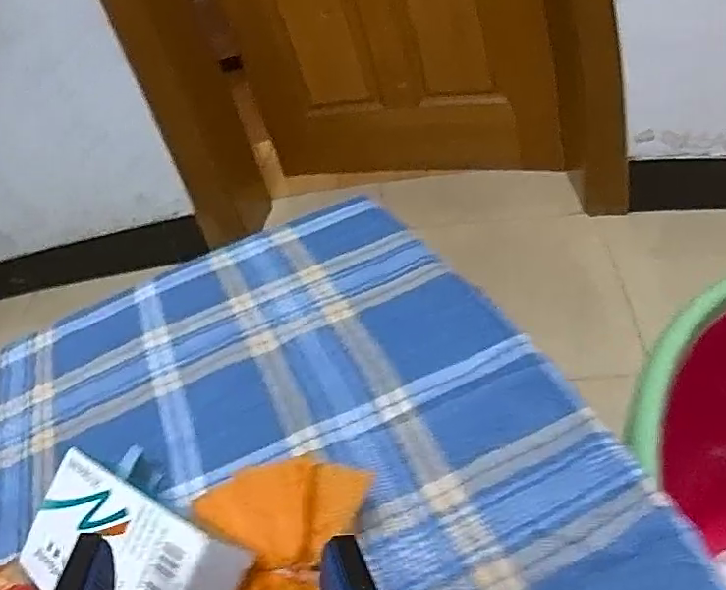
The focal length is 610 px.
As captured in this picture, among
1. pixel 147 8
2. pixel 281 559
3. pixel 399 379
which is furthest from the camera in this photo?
pixel 147 8

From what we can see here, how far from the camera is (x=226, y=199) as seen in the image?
4.450ft

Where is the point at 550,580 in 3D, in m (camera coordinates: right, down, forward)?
(0.059, 0.080, 0.159)

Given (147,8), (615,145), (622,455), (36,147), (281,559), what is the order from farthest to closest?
(36,147), (615,145), (147,8), (622,455), (281,559)

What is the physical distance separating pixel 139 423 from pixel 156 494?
1.61 inches

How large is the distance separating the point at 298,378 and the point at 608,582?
0.148m

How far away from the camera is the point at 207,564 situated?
13.7 cm

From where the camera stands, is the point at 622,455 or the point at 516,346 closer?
the point at 622,455

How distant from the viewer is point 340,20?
1.373m

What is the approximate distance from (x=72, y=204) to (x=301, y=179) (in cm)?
61.8

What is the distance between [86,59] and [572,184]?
111.9 cm

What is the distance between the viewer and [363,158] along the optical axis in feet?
5.212

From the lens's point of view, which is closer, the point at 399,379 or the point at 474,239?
the point at 399,379

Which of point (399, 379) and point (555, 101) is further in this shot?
point (555, 101)

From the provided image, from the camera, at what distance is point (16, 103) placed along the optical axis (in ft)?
3.934

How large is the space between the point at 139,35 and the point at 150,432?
110.2cm

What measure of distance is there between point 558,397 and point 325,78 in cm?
140.3

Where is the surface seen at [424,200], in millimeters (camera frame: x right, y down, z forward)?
(154, -229, 1456)

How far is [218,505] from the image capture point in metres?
0.173

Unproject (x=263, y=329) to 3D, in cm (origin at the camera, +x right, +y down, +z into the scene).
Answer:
(-4.6, 1.6, 28.1)

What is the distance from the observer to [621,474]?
18.3cm

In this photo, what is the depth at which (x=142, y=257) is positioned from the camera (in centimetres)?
146.5

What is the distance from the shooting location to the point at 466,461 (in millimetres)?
201
